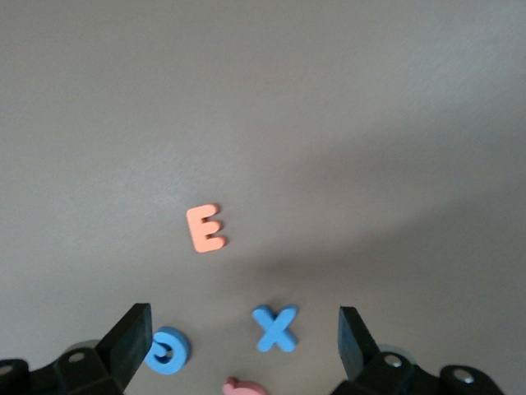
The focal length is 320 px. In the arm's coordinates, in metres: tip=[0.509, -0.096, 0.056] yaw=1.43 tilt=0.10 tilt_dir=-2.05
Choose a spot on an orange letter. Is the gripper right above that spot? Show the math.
Orange letter: at (201, 228)
Going straight down, the gripper lands at: (259, 283)
Offset right in the image ~ -0.039 m
Offset up in the image ~ 0.041 m
Image right, in the arm's axes = (cos(yaw), sin(yaw)) = (cos(1.43), sin(1.43)) = (0.140, 0.990)
Image up, in the arm's axes = (-sin(yaw), cos(yaw)) = (-0.990, 0.140)
Move = offset right * image right + offset up * image up = -0.039 * (0.140, 0.990) + 0.041 * (-0.990, 0.140) = (-0.046, -0.033) m
New position = tip + move = (0.509, -0.096) + (-0.046, -0.033) = (0.463, -0.129) m
Length of the move = sqrt((-0.046)**2 + (-0.033)**2) = 0.057 m
Lined up (within 0.02 m)? 0.057 >= 0.02, so no
